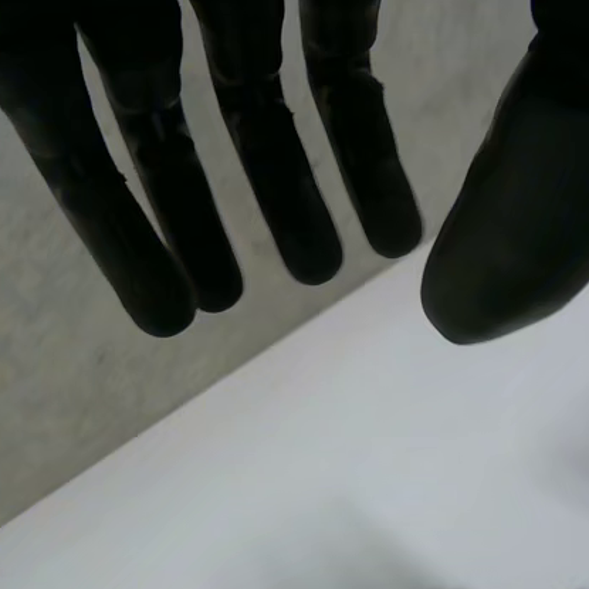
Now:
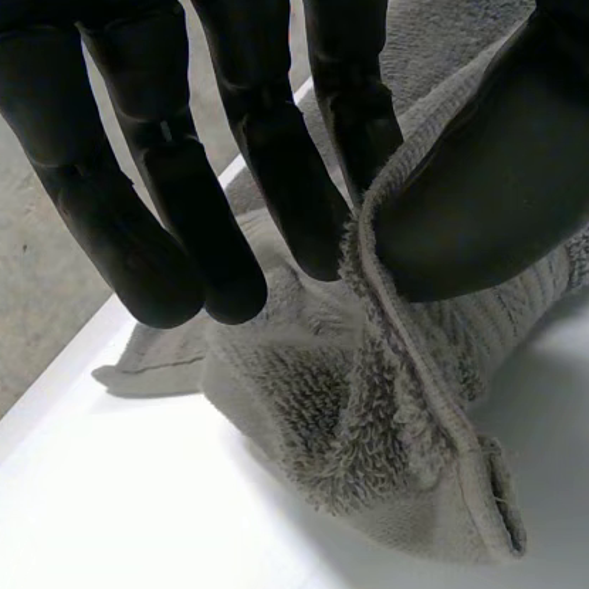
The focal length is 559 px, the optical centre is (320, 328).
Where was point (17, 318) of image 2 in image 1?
[75, 418]
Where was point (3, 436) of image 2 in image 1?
[26, 535]
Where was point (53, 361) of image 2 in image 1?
[93, 465]
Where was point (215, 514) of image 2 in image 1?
out of view
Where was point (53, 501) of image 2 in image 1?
out of view
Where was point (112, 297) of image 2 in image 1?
[165, 420]
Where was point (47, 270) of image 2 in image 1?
[115, 381]
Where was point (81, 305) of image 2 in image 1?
[134, 419]
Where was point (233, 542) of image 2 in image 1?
out of view
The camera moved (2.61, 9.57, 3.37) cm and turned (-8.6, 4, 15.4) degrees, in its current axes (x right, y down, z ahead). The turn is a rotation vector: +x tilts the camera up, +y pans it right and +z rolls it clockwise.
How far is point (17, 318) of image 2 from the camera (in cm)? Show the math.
Same point in image 1: (75, 418)
Lens distortion: small
With the camera's turn undone = (75, 418) rotated by (8.6, -4, -15.4) degrees = (56, 403)
Shift in y = 403 − 318 = 85 px
Pixels from centre = 403 − 328 = 75 px
Depth = (focal length × move down − pixels from centre × move ahead) ÷ shift = (559 × 9.57 − 75 × 3.37) ÷ 85 = (5349.63 − 252.75) ÷ 85 = 5096.88 ÷ 85 = 60.0 cm
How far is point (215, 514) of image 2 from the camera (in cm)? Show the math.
Same point in image 1: out of view, so can't triangulate
Depth ≈ 23.3 cm
